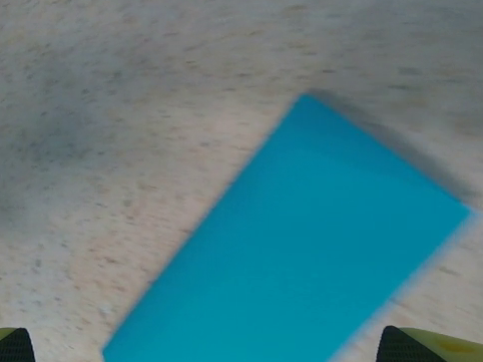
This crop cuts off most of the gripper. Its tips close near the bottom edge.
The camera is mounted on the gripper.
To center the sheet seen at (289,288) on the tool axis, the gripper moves 5 centimetres right and 6 centimetres down.
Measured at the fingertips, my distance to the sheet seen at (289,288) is 12 centimetres.
